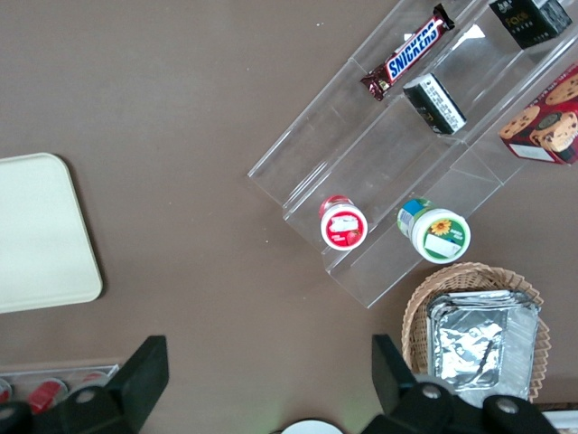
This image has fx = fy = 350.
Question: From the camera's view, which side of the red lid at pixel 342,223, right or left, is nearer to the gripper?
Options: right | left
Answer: left

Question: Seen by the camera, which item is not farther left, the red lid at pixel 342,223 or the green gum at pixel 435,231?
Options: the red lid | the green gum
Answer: the green gum

